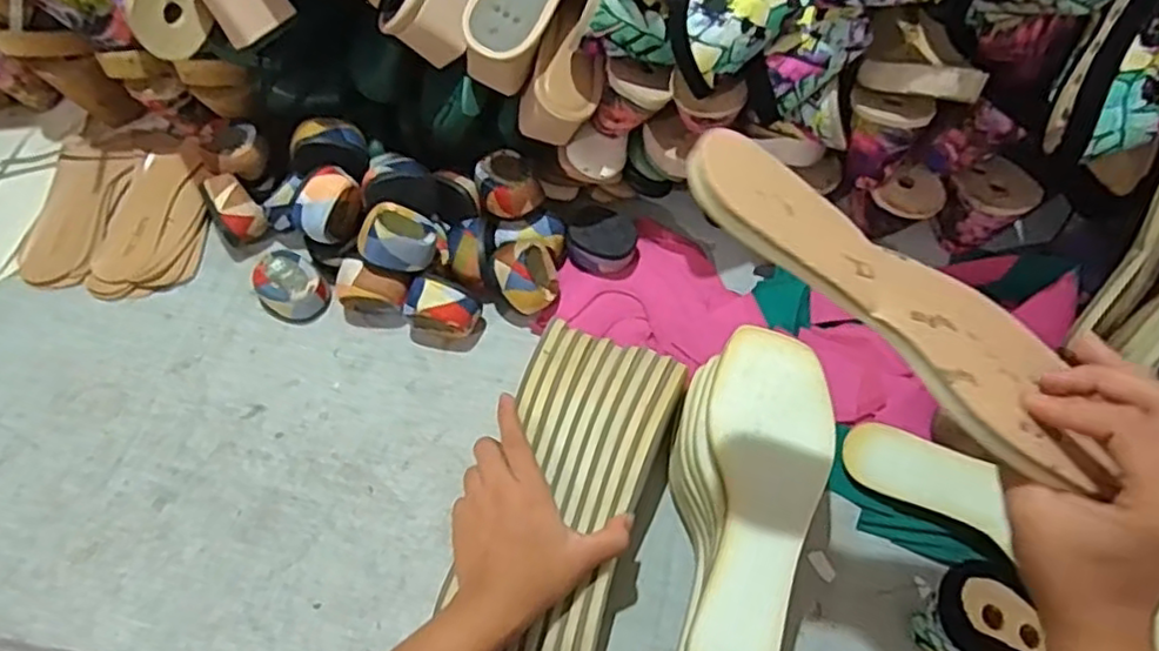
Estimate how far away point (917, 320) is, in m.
0.332
